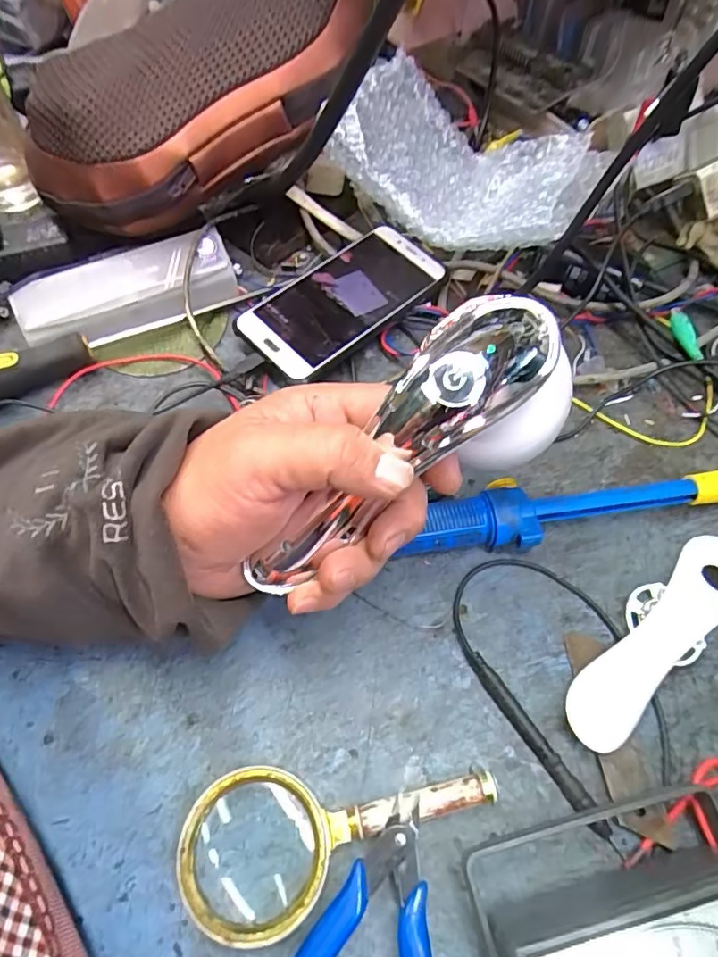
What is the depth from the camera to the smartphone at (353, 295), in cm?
40.8
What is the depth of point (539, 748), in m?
0.276
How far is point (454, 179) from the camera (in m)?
0.343
